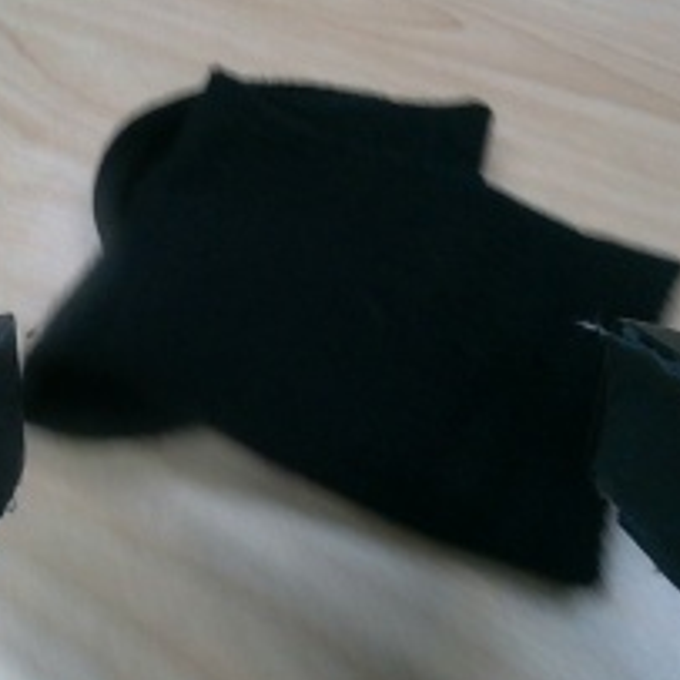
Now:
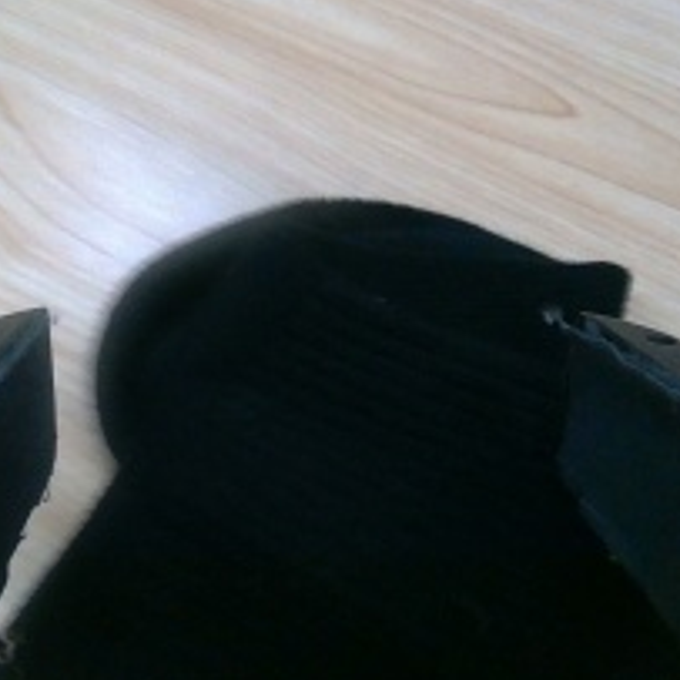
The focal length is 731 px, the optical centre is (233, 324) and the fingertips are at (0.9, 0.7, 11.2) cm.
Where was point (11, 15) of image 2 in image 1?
out of view
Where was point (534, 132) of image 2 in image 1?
[430, 39]
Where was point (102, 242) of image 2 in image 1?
[96, 126]
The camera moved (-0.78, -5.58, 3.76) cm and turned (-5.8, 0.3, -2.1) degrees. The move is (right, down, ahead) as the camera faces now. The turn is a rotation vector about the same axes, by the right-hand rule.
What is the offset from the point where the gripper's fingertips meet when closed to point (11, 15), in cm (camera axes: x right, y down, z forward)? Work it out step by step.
In image 1: out of view, so can't triangulate
Estimated depth: about 18.2 cm
Right of the camera = (x - centre x) * depth / focal length = (11 - 233) * 18.2 / 731 = -5.5 cm
Down from the camera = (y - centre y) * depth / focal length = (15 - 324) * 18.2 / 731 = -7.7 cm
Offset = (right, down, depth) - fingertips = (-5.5, -7.7, 18.2) - (0.9, 0.7, 11.2) = (-6.4, -8.4, 7.0) cm
Between the fingers? no
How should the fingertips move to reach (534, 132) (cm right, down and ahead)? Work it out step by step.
In image 1: (430, 39)
Lens distortion: small
With the camera's turn undone = (430, 39) rotated by (5.8, -0.3, 2.1) degrees = (447, -42)
Parallax in y = -42 - 132 = -174 px
Pixels from centre = -42 - 324 = -366 px
Depth = (focal length * move down - pixels from centre * move ahead) / parallax = (731 * (-5.58) - (-366) * 3.76) / (-174) = (-4078.98 - (-1376.16)) / (-174) = -2702.82 / (-174) = 15.5 cm
Right of the camera = (x - centre x) * depth / focal length = (534 - 233) * 15.5 / 731 = 6.4 cm
Down from the camera = (y - centre y) * depth / focal length = (132 - 324) * 15.5 / 731 = -4.1 cm
Offset = (right, down, depth) - fingertips = (6.4, -4.1, 15.5) - (0.9, 0.7, 11.2) = (5.5, -4.8, 4.3) cm
Between the fingers? no
